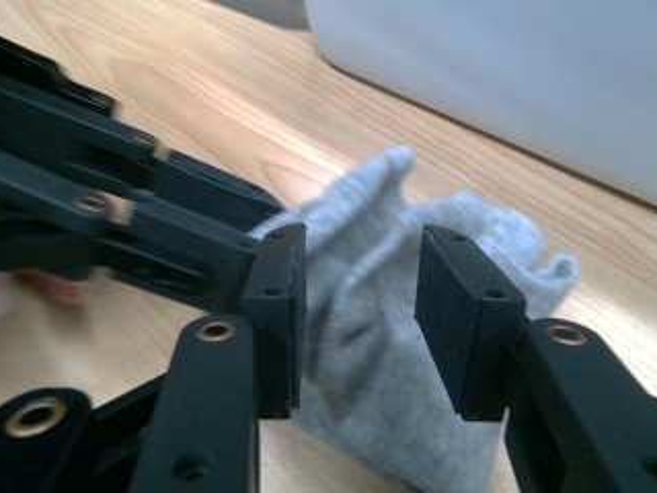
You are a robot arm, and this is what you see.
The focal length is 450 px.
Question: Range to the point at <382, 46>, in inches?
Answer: about 7.3 in

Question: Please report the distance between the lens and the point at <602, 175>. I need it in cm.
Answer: about 16.2 cm

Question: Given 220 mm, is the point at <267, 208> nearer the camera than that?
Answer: yes

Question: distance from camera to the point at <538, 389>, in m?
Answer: about 0.062 m

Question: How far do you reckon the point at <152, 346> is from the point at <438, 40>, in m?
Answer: about 0.150 m

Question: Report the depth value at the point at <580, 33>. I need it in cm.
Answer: about 13.0 cm

